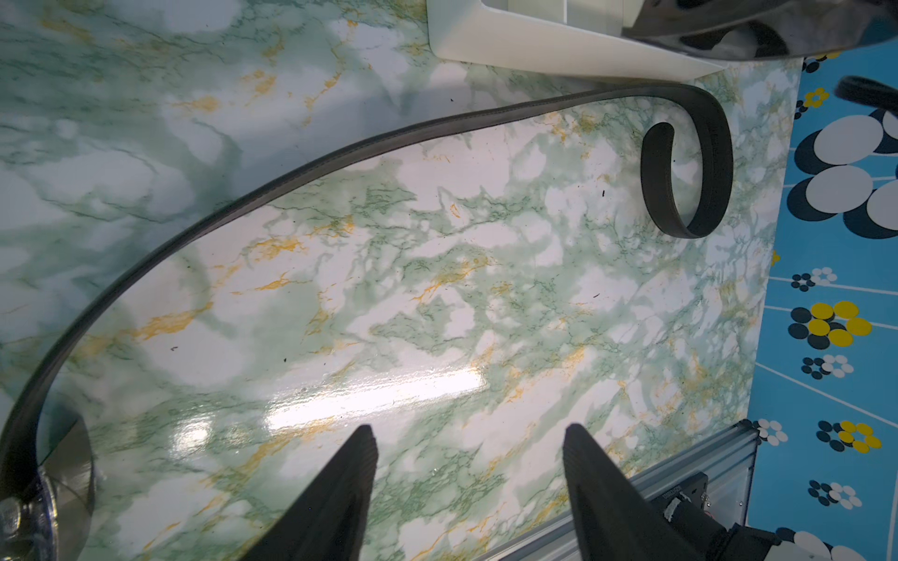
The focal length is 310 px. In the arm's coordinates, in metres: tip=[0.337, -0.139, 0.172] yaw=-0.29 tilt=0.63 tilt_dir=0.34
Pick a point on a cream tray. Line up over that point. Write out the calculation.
Cream tray: at (534, 46)
Spot straight below the gripper: (354, 315)
Error right in the picture ≈ 0.120 m
Error up in the picture ≈ 0.181 m
Picture right, in the arm's axes = (cos(yaw), sin(yaw)) = (cos(-0.29), sin(-0.29)) = (0.958, -0.286)
Picture up, in the arm's axes = (-sin(yaw), cos(yaw)) = (0.286, 0.958)
Move = error right × picture right + error up × picture up = 0.120 × (0.958, -0.286) + 0.181 × (0.286, 0.958) = (0.167, 0.139) m
Target = tip + move = (0.337, -0.139) + (0.167, 0.139) = (0.504, 0.000) m
Distance to move = √(0.167² + 0.139²) = 0.217 m
Lined up to begin with (within 0.02 m)? 0.217 ≥ 0.02, so no
